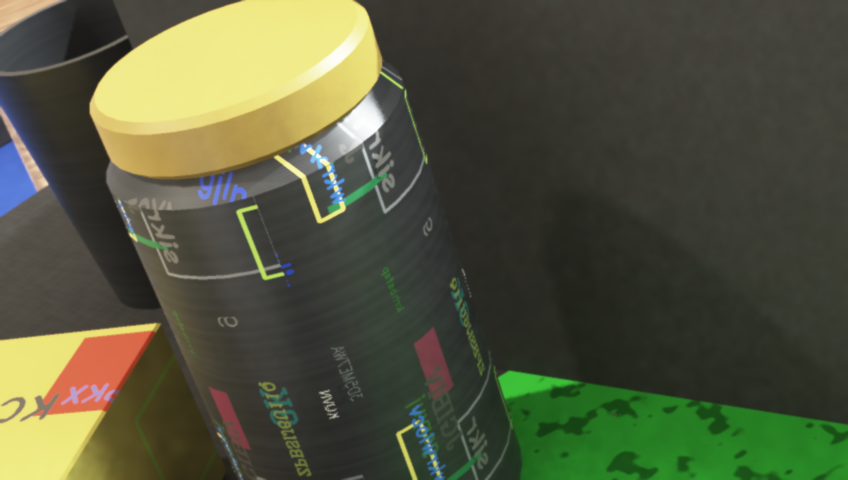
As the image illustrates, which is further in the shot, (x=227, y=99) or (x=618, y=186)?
(x=618, y=186)

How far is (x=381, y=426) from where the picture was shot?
0.375 metres

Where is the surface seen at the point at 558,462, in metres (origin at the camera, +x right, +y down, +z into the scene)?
(0.037, 0.062, 0.428)

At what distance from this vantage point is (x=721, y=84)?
36.8cm

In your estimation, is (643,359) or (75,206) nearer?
(643,359)

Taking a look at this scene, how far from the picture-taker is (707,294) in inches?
16.09

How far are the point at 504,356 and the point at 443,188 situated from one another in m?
0.060

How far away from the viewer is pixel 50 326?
0.581 m

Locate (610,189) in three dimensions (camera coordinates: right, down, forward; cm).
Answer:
(4.9, -1.3, 40.7)

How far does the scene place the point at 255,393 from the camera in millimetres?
371

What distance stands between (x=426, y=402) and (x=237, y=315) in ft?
0.175

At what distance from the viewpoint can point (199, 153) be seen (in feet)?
1.114

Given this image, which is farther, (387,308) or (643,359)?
(643,359)

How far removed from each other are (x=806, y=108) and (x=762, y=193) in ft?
0.095

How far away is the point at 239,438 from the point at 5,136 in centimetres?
233.8

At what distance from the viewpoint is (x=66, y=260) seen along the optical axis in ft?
2.052

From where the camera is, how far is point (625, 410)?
0.439 meters
